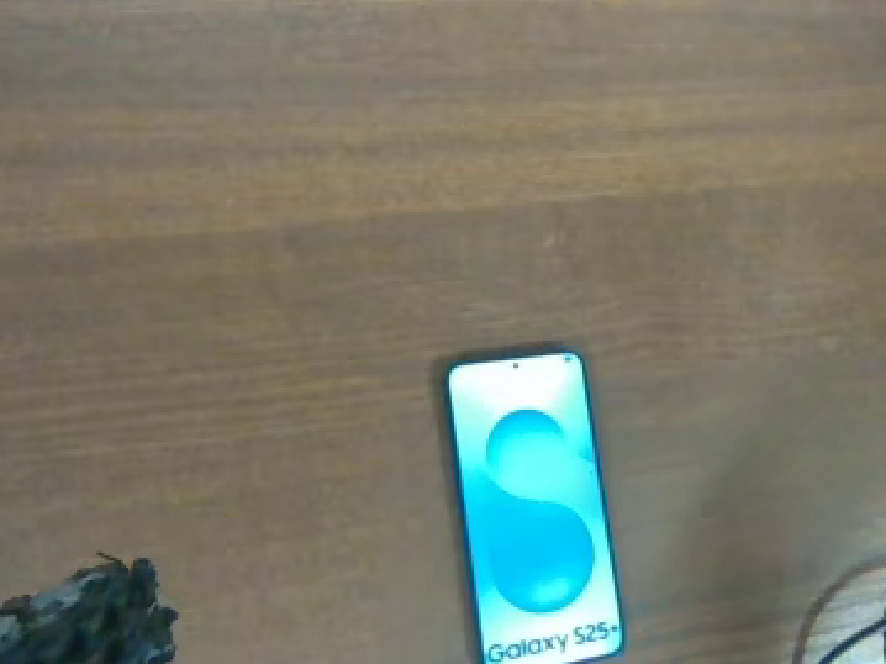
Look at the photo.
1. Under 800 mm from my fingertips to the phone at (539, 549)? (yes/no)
Yes
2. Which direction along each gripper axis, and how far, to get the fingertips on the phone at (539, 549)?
3 mm left, 206 mm down, 247 mm forward
